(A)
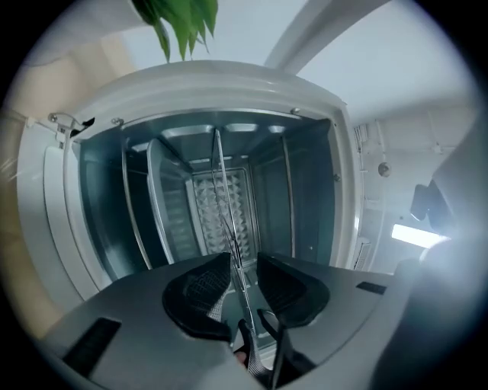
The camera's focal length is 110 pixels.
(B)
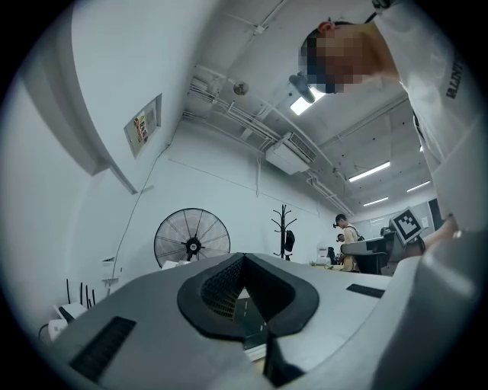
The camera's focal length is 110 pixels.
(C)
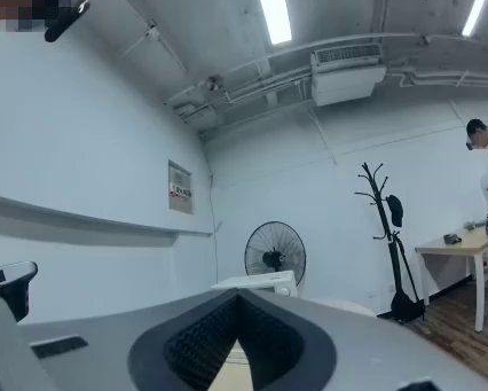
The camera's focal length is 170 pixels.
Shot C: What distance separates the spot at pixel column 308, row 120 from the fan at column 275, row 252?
~195.6 centimetres

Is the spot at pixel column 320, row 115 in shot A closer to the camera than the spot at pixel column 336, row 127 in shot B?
yes

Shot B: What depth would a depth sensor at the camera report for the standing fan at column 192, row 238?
~109.5 centimetres

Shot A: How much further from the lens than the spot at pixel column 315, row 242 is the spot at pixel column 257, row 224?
~19.2 centimetres

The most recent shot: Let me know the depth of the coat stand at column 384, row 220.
~136.6 centimetres

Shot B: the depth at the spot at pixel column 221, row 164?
~201.5 centimetres

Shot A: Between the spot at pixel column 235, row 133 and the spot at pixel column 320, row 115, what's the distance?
~8.4 centimetres

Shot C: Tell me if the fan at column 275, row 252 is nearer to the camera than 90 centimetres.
no

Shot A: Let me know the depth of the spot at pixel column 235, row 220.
~31.8 centimetres

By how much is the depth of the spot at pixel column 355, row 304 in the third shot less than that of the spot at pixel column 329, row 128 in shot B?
108.5 centimetres

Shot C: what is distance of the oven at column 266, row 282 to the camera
~78.0 centimetres

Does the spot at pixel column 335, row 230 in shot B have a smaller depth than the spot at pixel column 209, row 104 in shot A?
no

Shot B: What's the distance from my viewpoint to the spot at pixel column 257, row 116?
~186.2 centimetres

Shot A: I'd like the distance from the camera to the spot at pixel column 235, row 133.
~10.8 centimetres

